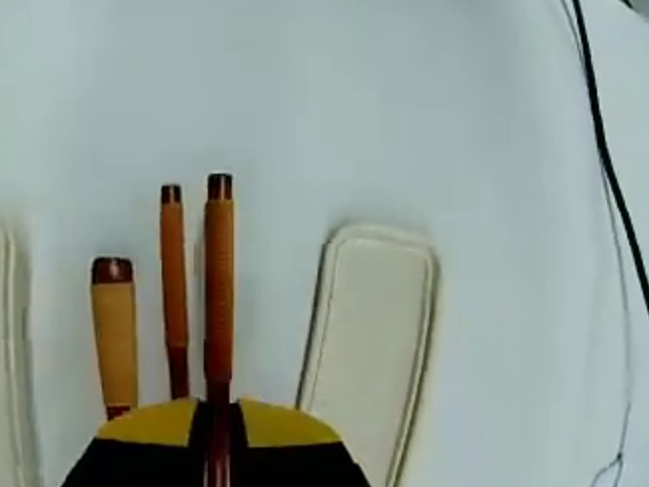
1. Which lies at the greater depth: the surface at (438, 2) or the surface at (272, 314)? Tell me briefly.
The surface at (438, 2) is more distant.
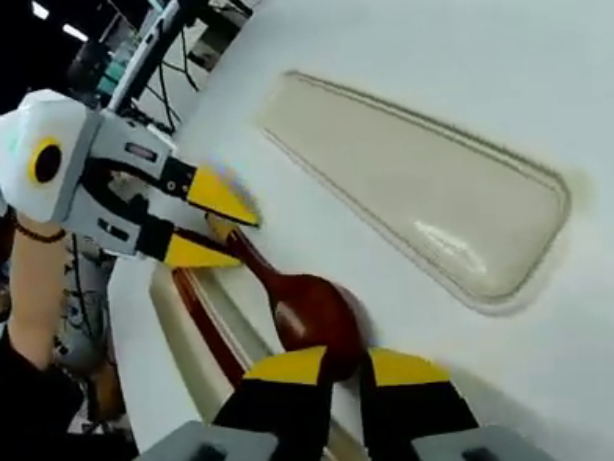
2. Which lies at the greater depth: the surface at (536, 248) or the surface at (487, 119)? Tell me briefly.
The surface at (487, 119) is more distant.
